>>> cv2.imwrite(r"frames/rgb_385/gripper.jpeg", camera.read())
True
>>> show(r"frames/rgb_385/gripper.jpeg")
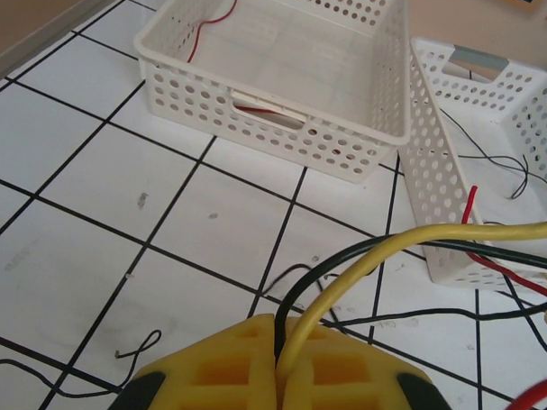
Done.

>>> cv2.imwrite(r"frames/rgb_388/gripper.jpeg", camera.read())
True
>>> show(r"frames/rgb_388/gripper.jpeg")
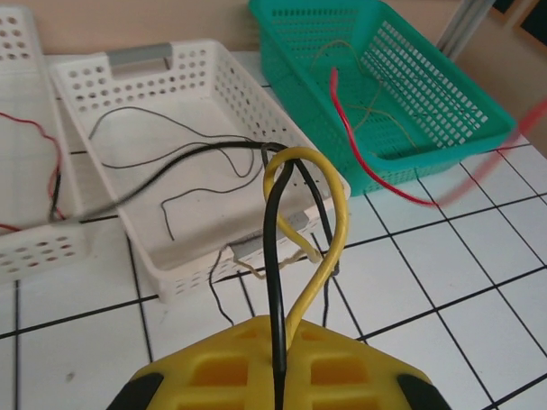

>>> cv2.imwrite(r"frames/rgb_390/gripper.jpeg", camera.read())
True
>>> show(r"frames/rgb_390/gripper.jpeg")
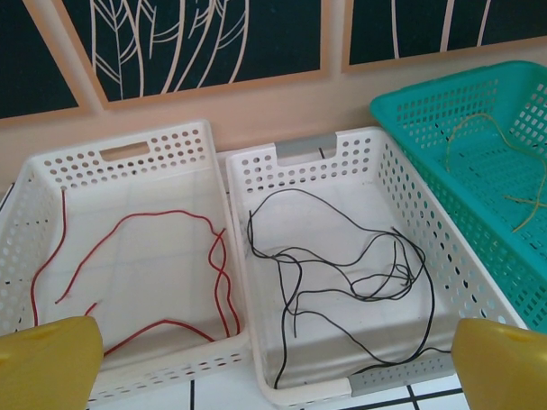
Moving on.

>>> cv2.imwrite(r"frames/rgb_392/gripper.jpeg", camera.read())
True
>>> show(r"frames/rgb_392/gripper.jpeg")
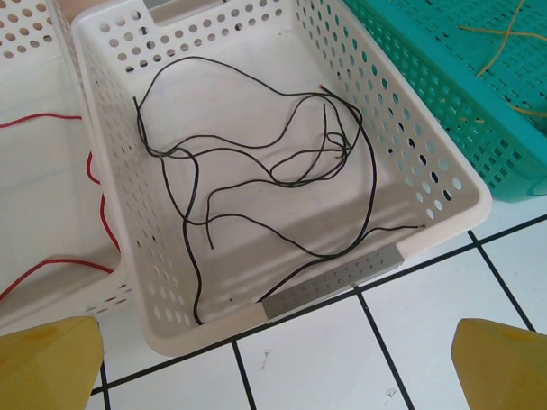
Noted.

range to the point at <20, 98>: 378 mm
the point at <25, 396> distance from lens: 67 mm
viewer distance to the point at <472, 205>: 203 mm
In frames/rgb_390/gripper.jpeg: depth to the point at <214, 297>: 397 mm
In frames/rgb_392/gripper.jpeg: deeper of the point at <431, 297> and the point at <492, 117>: the point at <431, 297>
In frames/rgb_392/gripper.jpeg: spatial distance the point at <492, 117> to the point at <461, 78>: 30 mm
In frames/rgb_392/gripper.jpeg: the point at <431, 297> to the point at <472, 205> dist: 89 mm
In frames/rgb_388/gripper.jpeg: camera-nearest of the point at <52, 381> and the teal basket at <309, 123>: the point at <52, 381>
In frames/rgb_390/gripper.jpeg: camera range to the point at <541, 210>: 447 mm
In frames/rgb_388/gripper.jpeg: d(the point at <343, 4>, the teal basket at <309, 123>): 254 mm
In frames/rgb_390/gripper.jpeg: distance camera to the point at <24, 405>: 67 mm
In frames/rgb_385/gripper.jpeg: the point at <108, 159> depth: 323 mm
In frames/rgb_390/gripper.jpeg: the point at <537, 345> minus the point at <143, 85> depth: -419 mm
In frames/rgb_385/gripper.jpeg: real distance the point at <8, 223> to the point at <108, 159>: 93 mm
